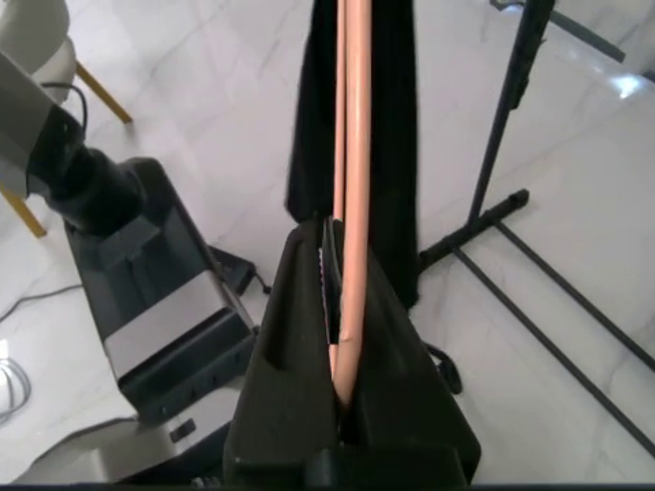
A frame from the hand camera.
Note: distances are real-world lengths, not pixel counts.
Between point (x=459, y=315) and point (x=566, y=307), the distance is 9.8 inches.
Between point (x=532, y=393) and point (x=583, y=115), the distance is 33.6 inches.
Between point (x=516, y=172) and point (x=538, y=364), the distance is 21.6 inches.
